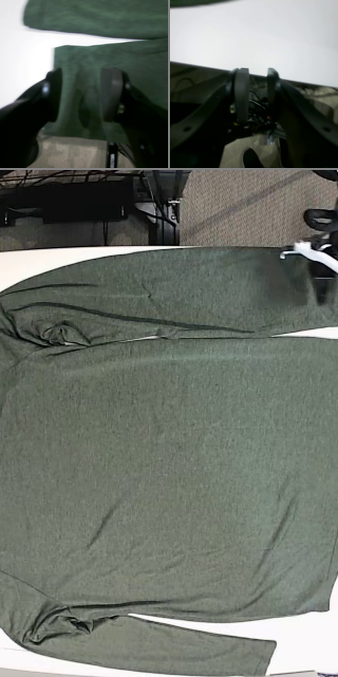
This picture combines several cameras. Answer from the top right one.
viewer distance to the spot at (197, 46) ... 137 millimetres
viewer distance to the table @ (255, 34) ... 168 millimetres
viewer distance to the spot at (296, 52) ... 194 millimetres
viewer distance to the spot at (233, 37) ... 156 millimetres
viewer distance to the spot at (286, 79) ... 181 millimetres
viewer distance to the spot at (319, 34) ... 226 millimetres
